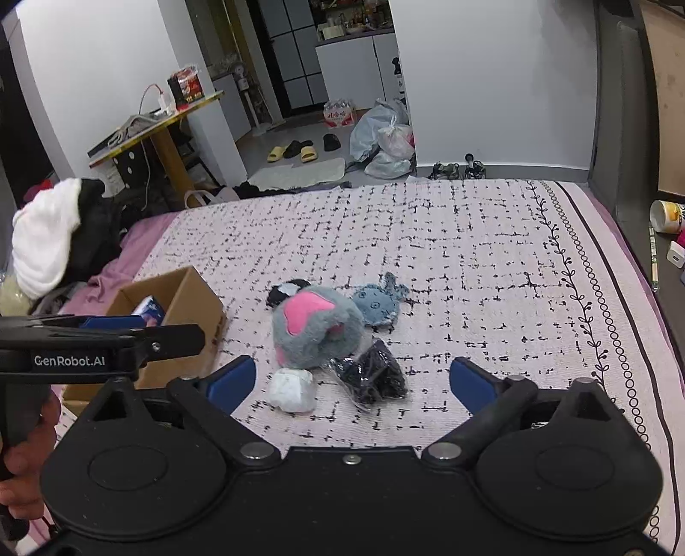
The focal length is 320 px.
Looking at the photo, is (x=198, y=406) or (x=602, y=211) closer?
(x=198, y=406)

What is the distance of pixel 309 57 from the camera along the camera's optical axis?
2.568 metres

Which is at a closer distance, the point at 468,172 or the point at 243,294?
the point at 243,294

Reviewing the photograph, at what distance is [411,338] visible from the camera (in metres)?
0.344

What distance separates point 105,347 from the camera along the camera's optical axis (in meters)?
0.108

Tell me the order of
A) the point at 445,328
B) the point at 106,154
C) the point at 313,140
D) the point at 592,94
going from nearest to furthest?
the point at 445,328, the point at 106,154, the point at 592,94, the point at 313,140

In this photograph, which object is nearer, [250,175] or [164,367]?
[164,367]

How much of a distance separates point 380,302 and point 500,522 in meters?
0.331

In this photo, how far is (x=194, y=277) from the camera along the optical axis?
352 mm

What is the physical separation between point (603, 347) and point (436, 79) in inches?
51.46

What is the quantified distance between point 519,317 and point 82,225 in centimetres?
97.1

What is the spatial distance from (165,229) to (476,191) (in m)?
0.738

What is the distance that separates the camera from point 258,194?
1.510 metres

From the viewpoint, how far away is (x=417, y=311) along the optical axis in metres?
0.368

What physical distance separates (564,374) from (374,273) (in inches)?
10.43

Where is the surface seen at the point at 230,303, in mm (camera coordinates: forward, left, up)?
(443, 177, -31)

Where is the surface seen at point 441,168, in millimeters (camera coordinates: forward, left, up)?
(1300, -392, 500)

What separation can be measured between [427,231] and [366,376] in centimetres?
26.6

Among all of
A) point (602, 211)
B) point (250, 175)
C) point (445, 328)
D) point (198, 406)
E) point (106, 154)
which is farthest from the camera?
point (250, 175)

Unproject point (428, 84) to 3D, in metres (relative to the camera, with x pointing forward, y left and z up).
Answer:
(1.179, -0.334, 0.866)

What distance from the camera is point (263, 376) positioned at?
33.8 centimetres

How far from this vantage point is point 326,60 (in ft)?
7.039

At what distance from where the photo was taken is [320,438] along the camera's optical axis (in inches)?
10.69
